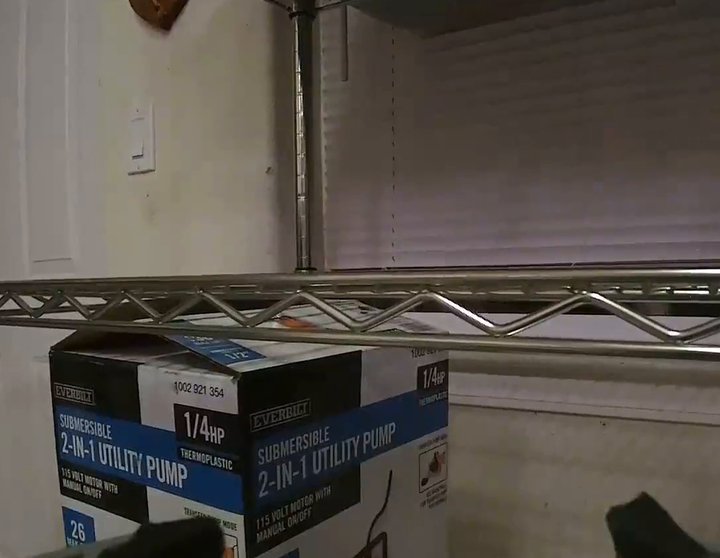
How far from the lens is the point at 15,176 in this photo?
1.420m

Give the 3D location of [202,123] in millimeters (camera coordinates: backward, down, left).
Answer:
(-1038, -248, 248)

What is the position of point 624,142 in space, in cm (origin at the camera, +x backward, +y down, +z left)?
(-76.1, -17.1, -31.6)

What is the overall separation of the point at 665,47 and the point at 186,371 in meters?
0.660

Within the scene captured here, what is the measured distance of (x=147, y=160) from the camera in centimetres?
111.1

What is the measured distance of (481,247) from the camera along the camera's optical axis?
88.5cm

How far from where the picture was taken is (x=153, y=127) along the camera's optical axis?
43.37 inches

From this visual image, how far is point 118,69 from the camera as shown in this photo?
1.154 meters

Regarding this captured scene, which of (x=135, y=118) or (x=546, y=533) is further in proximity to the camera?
(x=135, y=118)

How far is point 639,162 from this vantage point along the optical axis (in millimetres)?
752

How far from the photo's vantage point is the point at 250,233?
39.01 inches

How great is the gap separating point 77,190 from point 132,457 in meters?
1.007

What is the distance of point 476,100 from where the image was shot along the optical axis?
884 millimetres

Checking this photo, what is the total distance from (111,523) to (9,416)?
1.240m

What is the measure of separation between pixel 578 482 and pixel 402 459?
1.194 feet

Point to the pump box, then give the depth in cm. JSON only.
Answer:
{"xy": [254, 539], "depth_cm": 35.8}

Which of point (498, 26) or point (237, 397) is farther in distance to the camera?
point (498, 26)

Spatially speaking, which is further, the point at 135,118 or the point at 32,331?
the point at 32,331
